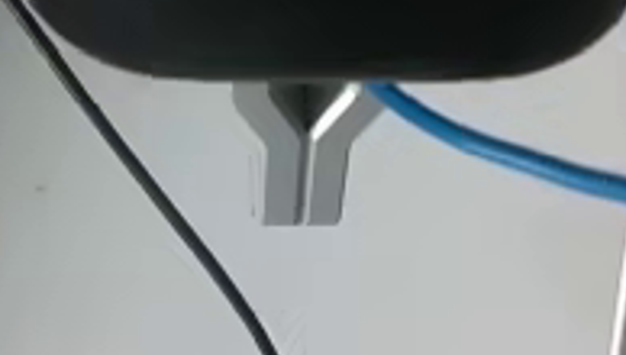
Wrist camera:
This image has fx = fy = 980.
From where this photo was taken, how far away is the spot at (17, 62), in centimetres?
Approx. 154.2 cm
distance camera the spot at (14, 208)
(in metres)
Approx. 1.389 m
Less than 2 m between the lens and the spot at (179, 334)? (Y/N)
Y
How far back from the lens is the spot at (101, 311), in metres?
Approx. 1.246 m
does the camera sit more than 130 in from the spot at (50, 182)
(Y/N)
N
